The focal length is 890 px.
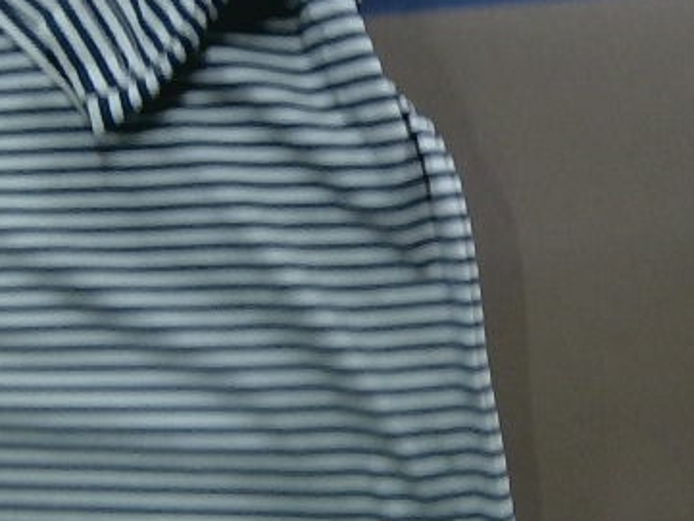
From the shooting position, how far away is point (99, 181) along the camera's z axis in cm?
27.3

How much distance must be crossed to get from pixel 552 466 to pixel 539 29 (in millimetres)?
128

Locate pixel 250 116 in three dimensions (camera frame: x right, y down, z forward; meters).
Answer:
(-0.028, -0.042, 0.264)

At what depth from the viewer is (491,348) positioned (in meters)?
0.260

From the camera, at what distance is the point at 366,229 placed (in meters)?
0.260

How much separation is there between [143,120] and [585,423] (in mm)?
157

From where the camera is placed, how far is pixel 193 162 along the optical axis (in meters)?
0.267

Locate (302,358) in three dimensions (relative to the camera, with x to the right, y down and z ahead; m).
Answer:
(-0.013, 0.028, 0.264)

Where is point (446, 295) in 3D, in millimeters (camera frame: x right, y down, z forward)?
(29, 10, 255)

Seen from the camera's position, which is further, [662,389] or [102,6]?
[102,6]

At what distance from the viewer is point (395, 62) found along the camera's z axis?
0.265 metres

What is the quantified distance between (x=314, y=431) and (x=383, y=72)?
0.355 feet

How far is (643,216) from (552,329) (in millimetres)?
42

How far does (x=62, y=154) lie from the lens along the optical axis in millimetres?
276

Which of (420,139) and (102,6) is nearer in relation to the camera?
(420,139)

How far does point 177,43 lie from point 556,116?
0.112 meters

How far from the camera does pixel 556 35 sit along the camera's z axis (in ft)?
0.839

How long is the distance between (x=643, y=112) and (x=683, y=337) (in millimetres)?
67

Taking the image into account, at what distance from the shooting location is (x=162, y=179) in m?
0.269

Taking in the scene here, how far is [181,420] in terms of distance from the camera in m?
0.271
